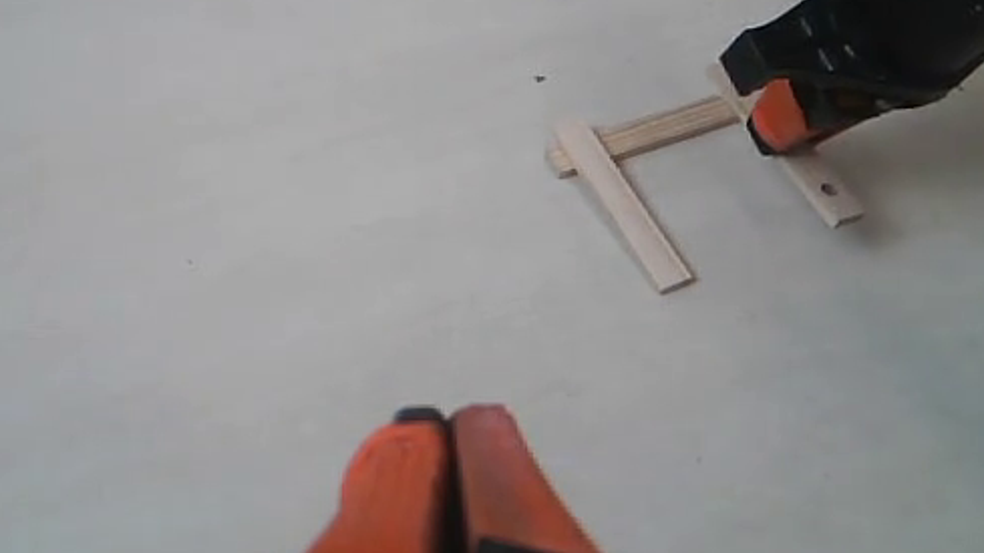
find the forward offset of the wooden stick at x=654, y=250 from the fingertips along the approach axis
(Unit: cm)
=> 35.7 cm
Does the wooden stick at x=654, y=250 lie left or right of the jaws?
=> Right
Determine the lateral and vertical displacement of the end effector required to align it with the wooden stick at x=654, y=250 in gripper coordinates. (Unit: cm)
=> Right: 10.4 cm and down: 11.9 cm
